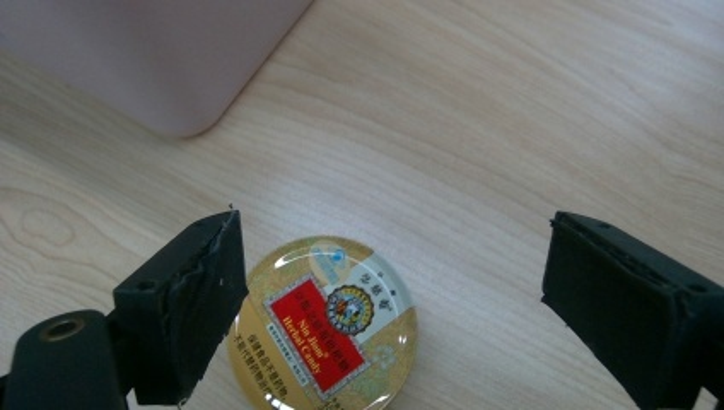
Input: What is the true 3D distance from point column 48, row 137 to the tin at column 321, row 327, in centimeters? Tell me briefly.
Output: 15.9 cm or so.
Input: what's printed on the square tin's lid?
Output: tin is round; lid says Herbal Candy
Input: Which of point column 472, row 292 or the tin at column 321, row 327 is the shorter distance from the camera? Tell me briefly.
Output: The tin at column 321, row 327 is the nearer one.
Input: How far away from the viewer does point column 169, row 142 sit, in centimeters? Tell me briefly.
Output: About 17.8 cm from the camera.
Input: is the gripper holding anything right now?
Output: No, there's nothing held between the jaws.
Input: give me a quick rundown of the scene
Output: A round gold tin with a red label lies on a light wood-grain surface, near the left gripper jaw. The two black jaws are open on either side of the view. Part of a smooth pale pinkish object with a rounded corner shows at the top left.
